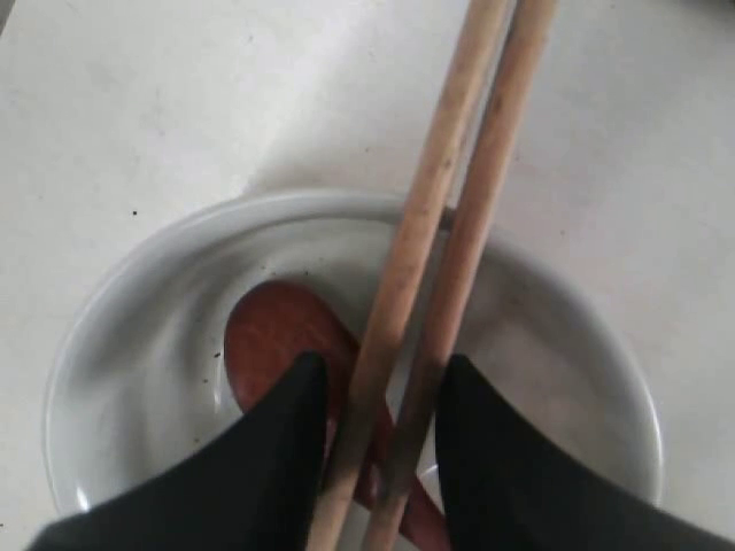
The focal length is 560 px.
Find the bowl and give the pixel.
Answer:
[138, 378]

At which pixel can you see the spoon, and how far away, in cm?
(270,339), 14.5 cm

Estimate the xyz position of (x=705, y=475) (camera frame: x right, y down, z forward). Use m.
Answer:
(0.106, 0.070, 0.179)

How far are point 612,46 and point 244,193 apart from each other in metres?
0.10

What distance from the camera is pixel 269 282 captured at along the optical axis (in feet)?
0.51

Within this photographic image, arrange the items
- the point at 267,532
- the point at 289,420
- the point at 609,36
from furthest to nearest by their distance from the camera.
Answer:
1. the point at 609,36
2. the point at 289,420
3. the point at 267,532

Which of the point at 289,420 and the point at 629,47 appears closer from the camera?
the point at 289,420

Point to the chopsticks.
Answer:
[486,172]

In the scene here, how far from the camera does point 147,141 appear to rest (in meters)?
0.16

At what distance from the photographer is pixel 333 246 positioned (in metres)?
0.16

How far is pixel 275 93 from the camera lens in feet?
0.50

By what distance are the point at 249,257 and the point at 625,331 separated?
0.361ft

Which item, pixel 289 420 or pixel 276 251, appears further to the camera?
pixel 276 251

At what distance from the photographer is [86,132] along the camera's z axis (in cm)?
15.9

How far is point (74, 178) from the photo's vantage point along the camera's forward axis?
163 mm

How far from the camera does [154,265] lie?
0.12 meters

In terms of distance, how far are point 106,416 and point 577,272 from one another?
130mm

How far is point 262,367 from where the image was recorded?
0.471 feet

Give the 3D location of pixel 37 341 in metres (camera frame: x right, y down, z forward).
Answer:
(-0.102, 0.028, 0.178)

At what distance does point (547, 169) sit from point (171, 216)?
10.6 centimetres
